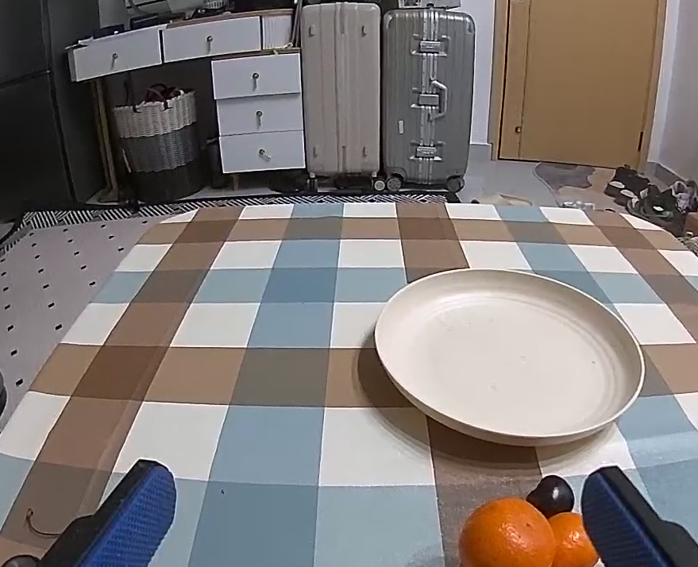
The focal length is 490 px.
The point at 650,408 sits 0.293 m from the camera.
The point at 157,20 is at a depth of 1.650 m.
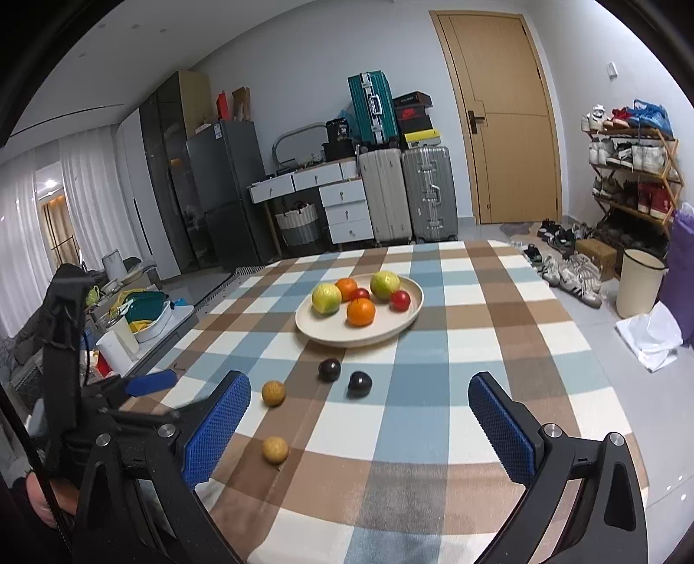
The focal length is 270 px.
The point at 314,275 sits 0.613 m from the camera.
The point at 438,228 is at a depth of 1.826 m.
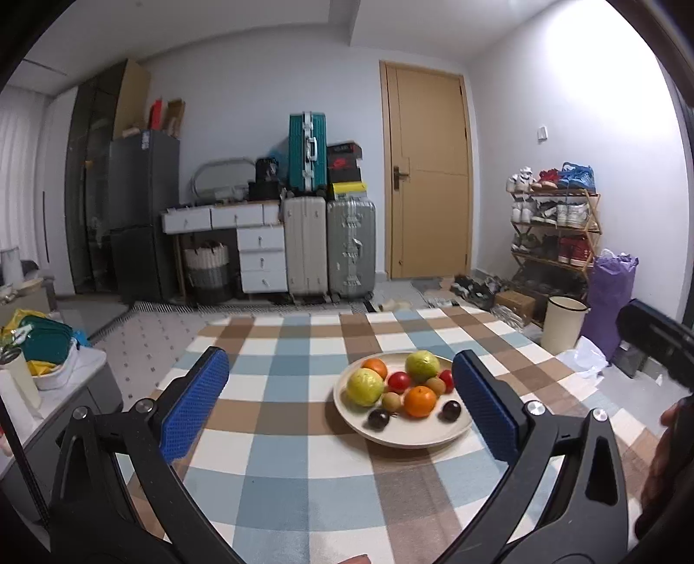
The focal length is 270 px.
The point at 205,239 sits 2.106 m from the camera.
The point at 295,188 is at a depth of 1.833 m.
